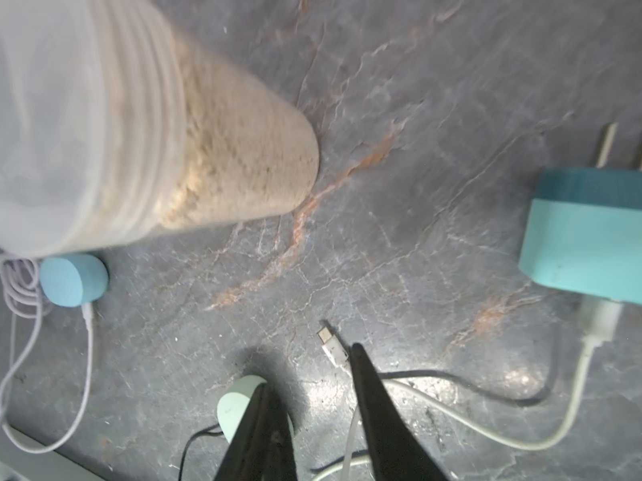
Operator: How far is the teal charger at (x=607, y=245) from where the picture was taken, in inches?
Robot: It's 4.1 in away.
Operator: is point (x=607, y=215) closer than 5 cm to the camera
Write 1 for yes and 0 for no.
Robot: 0
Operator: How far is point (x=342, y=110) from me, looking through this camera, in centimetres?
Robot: Approximately 17.5 cm.
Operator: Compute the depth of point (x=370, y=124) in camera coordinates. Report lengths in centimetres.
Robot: Approximately 17.2 cm.
